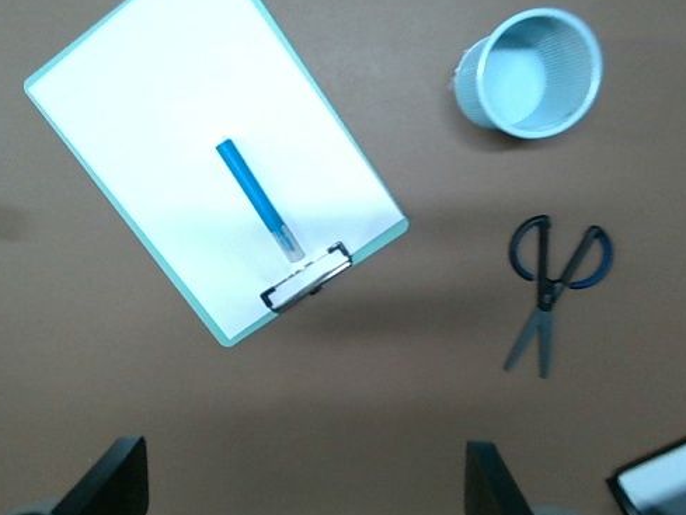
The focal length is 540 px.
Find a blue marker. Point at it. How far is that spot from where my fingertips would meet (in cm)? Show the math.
Where the fingertips would meet: pixel (311, 455), depth ≈ 16.4 cm
Blue marker: pixel (226, 149), depth ≈ 48.5 cm
Forward = object depth − fingertip depth = 48.5 − 16.4 = 32.1 cm
Right of the fingertips ≈ -9.7 cm
Down from the fingertips ≈ -15.7 cm
Total distance = √(forward² + right² + down²) = √(32.1² + (-9.7)² + (-15.7)²) = 37.0 cm
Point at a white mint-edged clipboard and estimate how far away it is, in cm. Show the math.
Position in the image: (190, 66)
Opposite edges: (122, 215), (312, 80)
Apparent size = √((312 − 122)² + (215 − 80)²) = 233 px
Physical size ≈ 22.0 cm
Depth = focal length × physical size / apparent size = 540 × 22.0 / 233 = 51.0 cm
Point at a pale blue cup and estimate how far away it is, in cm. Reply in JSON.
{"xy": [526, 80], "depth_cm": 47.7}
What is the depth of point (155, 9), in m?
0.475
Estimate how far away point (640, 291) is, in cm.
52.6
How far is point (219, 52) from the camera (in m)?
0.482
